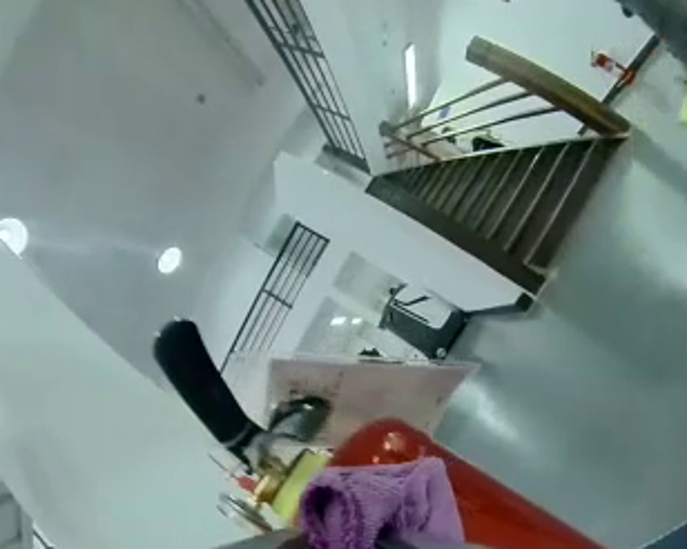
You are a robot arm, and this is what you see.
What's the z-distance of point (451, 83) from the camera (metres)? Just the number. 4.17
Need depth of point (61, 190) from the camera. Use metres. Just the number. 3.88
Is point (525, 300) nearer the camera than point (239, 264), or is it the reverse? point (525, 300)
